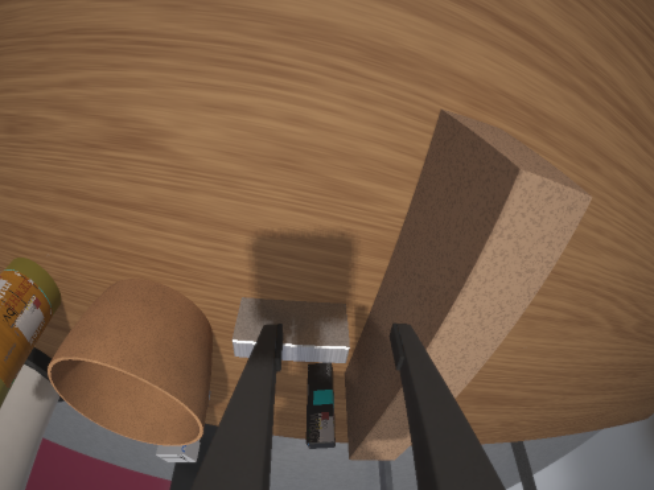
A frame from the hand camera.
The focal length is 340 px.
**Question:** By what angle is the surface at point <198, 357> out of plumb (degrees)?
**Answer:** 6

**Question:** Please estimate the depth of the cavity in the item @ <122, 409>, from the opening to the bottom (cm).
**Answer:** 7

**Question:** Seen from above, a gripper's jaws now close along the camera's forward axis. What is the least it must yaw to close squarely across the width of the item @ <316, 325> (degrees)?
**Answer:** 5

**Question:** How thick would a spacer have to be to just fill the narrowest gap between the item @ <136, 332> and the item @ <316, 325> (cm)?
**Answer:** 2

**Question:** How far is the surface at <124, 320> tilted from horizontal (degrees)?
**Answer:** 84

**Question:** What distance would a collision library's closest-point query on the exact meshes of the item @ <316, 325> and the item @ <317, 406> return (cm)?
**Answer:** 5

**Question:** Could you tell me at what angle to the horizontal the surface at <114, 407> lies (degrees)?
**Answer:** 87

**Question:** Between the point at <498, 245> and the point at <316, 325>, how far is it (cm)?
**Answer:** 12

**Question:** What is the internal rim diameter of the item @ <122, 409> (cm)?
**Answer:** 10

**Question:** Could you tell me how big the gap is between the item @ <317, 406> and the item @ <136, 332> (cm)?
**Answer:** 7

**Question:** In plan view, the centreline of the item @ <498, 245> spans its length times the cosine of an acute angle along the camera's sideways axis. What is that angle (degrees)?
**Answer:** 79

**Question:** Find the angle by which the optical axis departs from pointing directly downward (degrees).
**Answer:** 35

